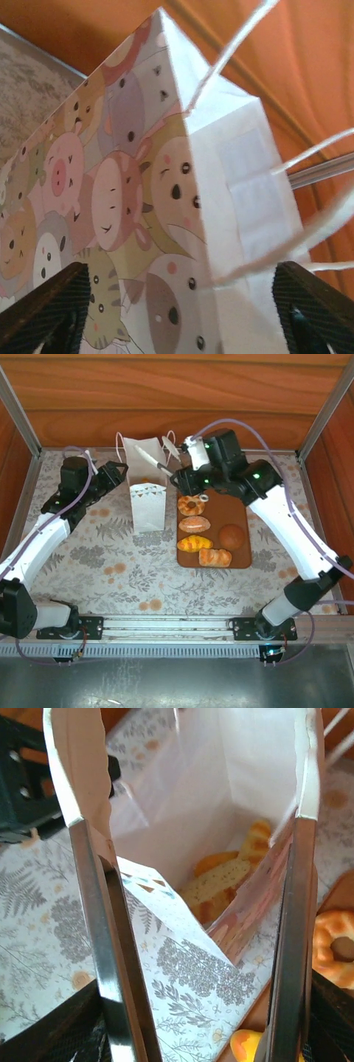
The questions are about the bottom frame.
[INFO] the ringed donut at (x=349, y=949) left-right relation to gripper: Right.
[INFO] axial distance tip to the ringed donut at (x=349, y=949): 24 centimeters.
